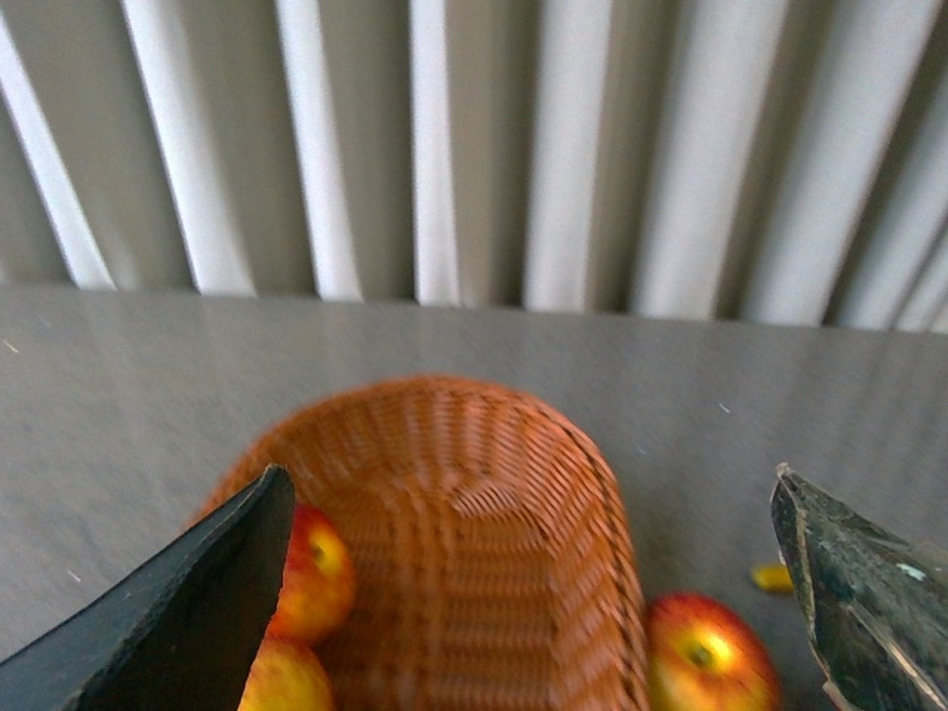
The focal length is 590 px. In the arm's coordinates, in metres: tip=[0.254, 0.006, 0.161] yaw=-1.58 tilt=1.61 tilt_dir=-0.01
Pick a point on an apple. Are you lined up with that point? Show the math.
Apple: at (708, 662)
Going straight down, the gripper lands: below the picture
Error right in the picture ~ 0.104 m
Error up in the picture ~ 0.093 m
Picture right, in the arm's axes = (cos(yaw), sin(yaw)) = (cos(-1.58), sin(-1.58)) = (-0.009, -1.000)
Picture up, in the arm's axes = (-sin(yaw), cos(yaw)) = (1.000, -0.009)
Move = error right * picture right + error up * picture up = 0.104 * (-0.009, -1.000) + 0.093 * (1.000, -0.009) = (0.092, -0.105) m
Target = tip + move = (0.254, 0.006) + (0.092, -0.105) = (0.346, -0.099) m
Length of the move = sqrt(0.092**2 + (-0.105)**2) = 0.140 m
Lined up (within 0.02 m)? 0.140 >= 0.02, so no
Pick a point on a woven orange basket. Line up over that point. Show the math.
Woven orange basket: at (471, 502)
Going straight down, the gripper lands: below the picture
Error right in the picture ~ -0.003 m
Error up in the picture ~ 0.236 m
Picture right, in the arm's axes = (cos(yaw), sin(yaw)) = (cos(-1.58), sin(-1.58)) = (-0.009, -1.000)
Picture up, in the arm's axes = (-sin(yaw), cos(yaw)) = (1.000, -0.009)
Move = error right * picture right + error up * picture up = -0.003 * (-0.009, -1.000) + 0.236 * (1.000, -0.009) = (0.236, 0.001) m
Target = tip + move = (0.254, 0.006) + (0.236, 0.001) = (0.490, 0.007) m
Length of the move = sqrt(0.236**2 + 0.001**2) = 0.236 m
Lined up already (within 0.02 m)? 0.236 >= 0.02, so no
